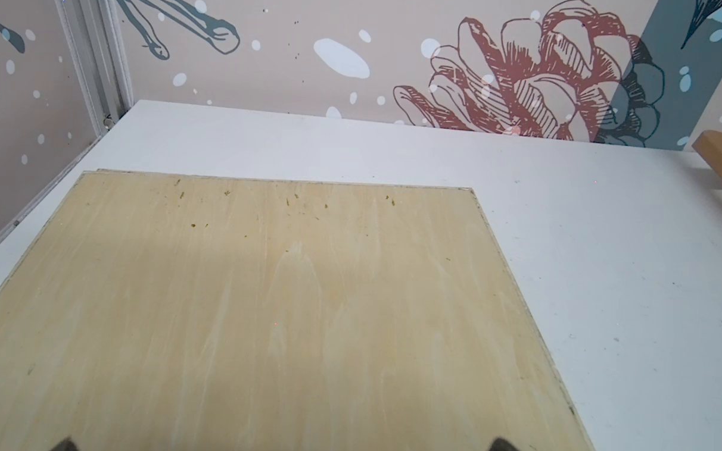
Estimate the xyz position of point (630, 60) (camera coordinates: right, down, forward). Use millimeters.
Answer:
(254, -150, 457)

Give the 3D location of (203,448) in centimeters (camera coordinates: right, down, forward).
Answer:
(-6.8, 9.0, 16.1)

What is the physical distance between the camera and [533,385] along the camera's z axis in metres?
0.213

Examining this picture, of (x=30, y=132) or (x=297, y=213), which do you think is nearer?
(x=297, y=213)

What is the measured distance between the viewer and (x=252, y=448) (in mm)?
166

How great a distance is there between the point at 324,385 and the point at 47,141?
38.0 centimetres

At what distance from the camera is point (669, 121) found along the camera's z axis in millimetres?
492

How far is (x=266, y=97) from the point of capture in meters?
0.459

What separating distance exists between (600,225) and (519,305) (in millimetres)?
147

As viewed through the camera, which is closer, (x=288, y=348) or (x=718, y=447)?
(x=288, y=348)

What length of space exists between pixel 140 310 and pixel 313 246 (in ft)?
0.366

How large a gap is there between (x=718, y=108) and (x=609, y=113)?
9.7cm

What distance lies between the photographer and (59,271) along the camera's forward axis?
0.695 feet

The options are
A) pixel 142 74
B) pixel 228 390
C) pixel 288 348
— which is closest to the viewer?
pixel 228 390

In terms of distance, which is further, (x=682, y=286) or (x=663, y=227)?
(x=663, y=227)

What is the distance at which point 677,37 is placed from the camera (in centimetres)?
44.7

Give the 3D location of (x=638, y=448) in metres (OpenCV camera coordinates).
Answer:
(0.129, 0.101, 0.224)

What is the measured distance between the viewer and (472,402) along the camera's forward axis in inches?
7.96

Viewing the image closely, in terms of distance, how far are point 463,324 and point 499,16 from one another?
31.6 cm

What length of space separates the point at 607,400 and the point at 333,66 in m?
0.358

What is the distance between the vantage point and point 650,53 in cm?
45.3

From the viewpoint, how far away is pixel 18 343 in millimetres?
177

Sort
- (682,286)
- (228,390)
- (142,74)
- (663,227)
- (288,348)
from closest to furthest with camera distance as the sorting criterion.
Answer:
(228,390) → (288,348) → (682,286) → (663,227) → (142,74)
